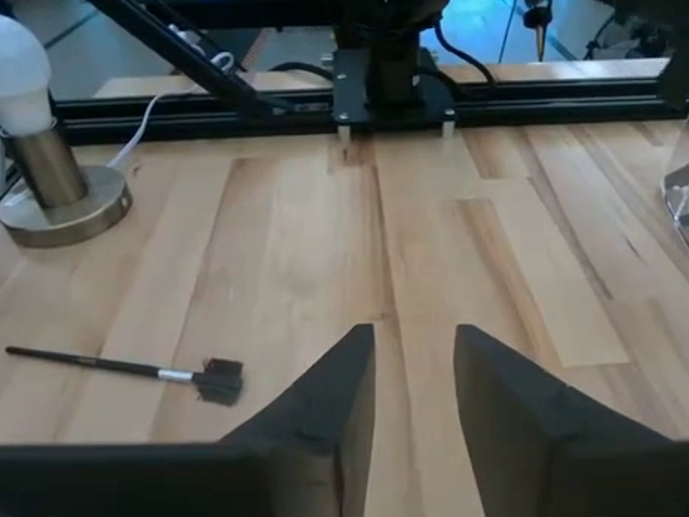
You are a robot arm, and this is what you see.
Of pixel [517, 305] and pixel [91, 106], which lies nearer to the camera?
Pixel [517, 305]
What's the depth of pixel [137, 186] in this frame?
44.0 centimetres
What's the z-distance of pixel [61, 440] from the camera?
25.8 centimetres
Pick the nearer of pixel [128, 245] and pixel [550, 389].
Pixel [550, 389]
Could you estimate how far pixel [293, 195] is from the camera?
42.0 centimetres
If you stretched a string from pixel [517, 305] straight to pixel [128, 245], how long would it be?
29.0 centimetres
